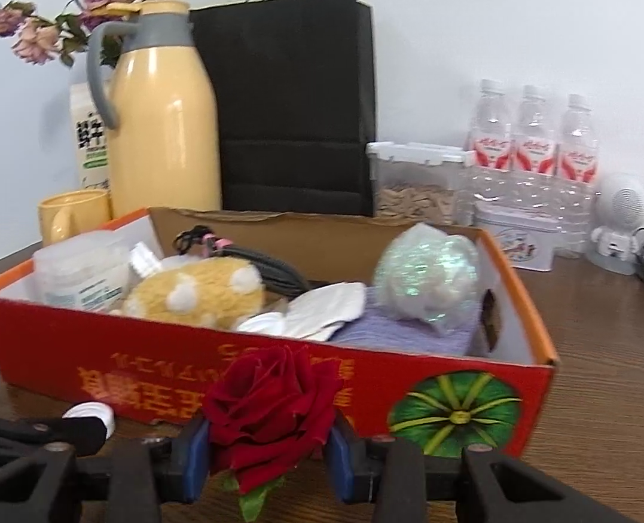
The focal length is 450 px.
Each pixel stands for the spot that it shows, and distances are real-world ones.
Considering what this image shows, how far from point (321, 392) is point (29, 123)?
995mm

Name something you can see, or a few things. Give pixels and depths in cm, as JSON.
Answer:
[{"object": "red box", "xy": [172, 354], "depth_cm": 19.5}, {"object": "plush toy", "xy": [196, 294], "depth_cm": 26.5}, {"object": "red rose", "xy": [271, 409], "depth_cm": 11.8}]

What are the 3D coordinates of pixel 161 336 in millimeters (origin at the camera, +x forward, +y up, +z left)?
(193, -34, 73)

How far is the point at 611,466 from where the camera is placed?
0.193m

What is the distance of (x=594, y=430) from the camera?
0.732 feet

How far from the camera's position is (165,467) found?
0.084 meters

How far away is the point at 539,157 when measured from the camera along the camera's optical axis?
0.531m

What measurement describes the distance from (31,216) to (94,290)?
82.1 centimetres

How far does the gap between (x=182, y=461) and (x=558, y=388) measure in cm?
27.0

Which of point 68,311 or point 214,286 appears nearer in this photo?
point 68,311

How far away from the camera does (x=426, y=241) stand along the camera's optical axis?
25.4cm

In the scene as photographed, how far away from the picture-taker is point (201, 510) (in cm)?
17.0

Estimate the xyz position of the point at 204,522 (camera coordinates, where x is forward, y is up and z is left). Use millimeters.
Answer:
(163, -112, 49)

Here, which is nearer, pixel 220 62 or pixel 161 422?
pixel 161 422

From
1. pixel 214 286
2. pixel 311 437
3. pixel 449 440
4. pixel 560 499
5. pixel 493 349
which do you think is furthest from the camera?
pixel 214 286

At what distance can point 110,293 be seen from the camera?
274 mm

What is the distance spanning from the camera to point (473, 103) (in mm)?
582

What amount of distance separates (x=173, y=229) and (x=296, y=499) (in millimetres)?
316
